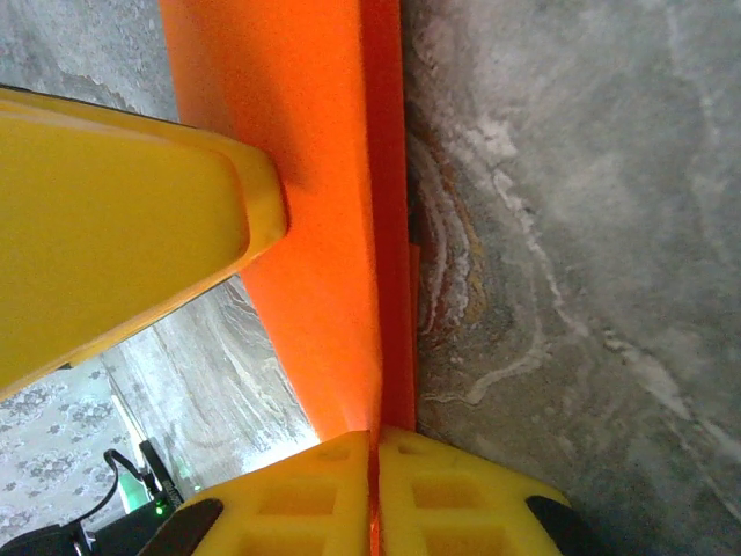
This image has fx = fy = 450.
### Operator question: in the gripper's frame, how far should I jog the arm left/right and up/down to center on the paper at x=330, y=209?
0.3in to the left / 1.9in up

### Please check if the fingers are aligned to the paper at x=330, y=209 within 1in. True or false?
False

